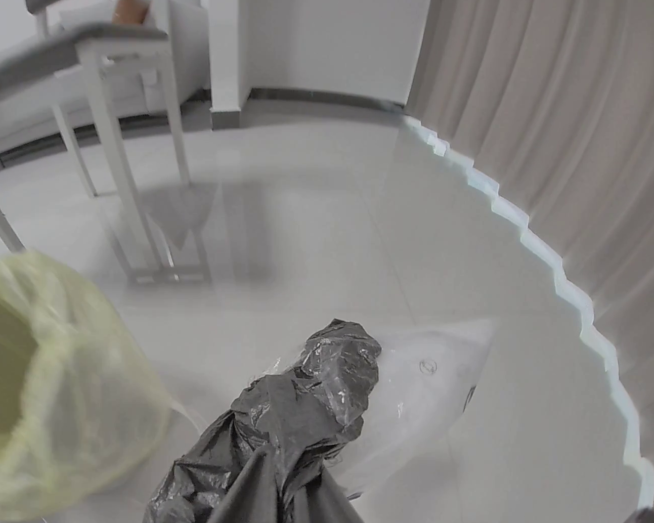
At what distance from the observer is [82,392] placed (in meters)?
0.110

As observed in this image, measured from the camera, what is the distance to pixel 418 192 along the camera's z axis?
0.944 meters

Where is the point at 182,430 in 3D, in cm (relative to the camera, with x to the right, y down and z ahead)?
(-19.8, 23.2, 28.1)

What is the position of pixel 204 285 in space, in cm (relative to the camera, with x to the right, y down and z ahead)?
(-23.6, 4.1, 47.2)

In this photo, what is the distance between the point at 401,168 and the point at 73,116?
1524 millimetres

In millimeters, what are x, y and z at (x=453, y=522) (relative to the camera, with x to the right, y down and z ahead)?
(207, 359, 251)

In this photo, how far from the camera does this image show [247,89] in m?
1.472

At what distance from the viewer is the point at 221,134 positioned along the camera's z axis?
110.1 centimetres

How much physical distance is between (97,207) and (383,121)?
5.557 feet

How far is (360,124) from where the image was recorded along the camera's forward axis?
1520 mm

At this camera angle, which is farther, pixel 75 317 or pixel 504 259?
pixel 504 259

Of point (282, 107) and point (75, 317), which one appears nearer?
point (75, 317)

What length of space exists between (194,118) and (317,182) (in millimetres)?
988

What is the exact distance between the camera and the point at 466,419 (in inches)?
14.81

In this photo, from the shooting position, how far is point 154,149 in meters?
0.937

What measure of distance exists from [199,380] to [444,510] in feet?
1.390

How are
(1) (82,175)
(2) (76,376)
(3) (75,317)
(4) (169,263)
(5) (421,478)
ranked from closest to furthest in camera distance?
1. (2) (76,376)
2. (3) (75,317)
3. (5) (421,478)
4. (4) (169,263)
5. (1) (82,175)

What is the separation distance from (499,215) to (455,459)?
37.95 inches

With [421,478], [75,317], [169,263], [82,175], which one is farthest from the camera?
[82,175]

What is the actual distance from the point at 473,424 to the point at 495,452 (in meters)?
0.066

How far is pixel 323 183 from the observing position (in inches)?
33.43

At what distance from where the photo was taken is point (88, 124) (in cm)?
103.0

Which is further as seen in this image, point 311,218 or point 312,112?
point 312,112
